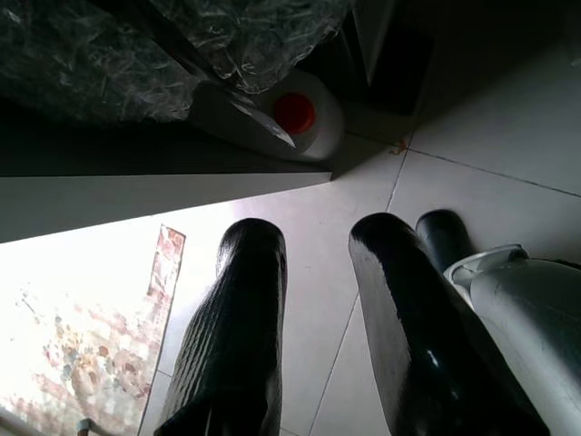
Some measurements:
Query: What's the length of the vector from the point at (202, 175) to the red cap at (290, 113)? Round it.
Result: About 0.23 m
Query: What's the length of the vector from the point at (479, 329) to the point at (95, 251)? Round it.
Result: About 0.87 m
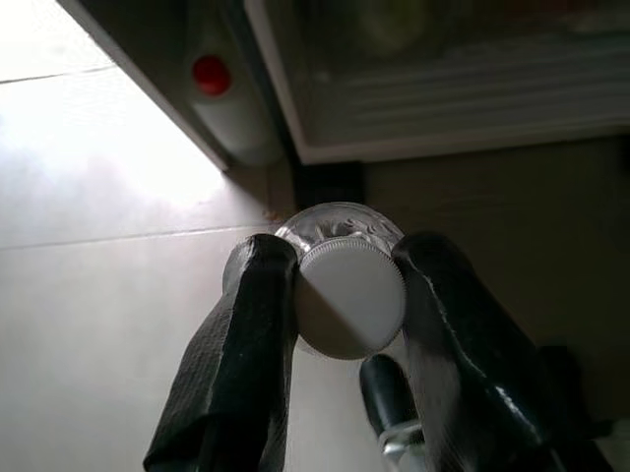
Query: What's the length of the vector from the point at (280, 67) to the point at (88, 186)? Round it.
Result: About 0.52 m
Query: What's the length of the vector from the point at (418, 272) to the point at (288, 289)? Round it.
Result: About 0.03 m
